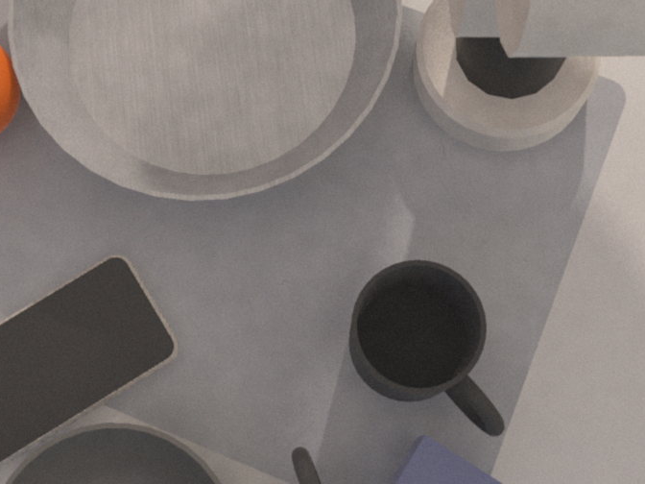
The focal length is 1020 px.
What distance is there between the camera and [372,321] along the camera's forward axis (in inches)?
24.19

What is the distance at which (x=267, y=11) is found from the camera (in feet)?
2.153

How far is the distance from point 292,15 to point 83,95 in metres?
0.143

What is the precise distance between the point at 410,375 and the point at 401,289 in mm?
52

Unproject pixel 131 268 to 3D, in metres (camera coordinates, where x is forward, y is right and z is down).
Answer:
(0.618, -0.117, 0.016)

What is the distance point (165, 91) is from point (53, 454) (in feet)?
0.771

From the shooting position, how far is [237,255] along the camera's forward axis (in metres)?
0.628

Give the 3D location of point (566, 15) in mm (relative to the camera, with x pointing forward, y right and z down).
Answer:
(319, 76, -70)

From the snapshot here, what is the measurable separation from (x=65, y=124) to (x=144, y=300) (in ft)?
0.385

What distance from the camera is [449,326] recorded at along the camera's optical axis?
0.613 meters

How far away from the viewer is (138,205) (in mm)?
635

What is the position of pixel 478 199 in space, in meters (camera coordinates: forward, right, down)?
(0.633, 0.096, -0.026)

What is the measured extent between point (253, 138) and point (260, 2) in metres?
0.092

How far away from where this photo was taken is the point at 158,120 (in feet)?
2.106

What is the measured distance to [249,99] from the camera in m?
0.644

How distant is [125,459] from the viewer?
0.588 metres

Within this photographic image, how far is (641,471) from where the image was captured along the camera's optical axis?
0.599 meters

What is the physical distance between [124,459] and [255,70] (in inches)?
10.00
